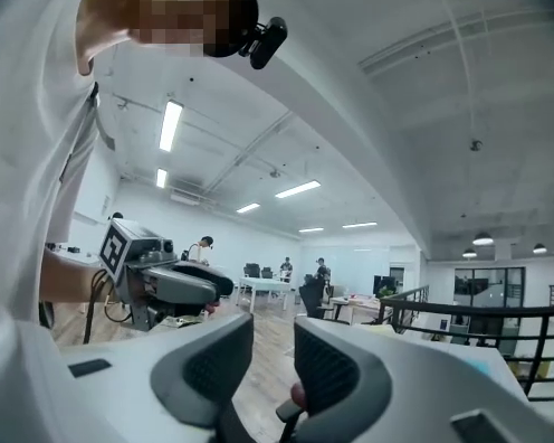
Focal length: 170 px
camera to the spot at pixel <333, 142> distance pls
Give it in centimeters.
117.0cm.

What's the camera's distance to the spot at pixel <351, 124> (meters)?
1.020m.

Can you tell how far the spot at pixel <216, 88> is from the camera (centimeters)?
185.7cm.

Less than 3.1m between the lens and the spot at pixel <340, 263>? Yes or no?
No.

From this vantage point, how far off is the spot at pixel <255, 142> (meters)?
2.824m.

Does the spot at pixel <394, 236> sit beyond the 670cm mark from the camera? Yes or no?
No.

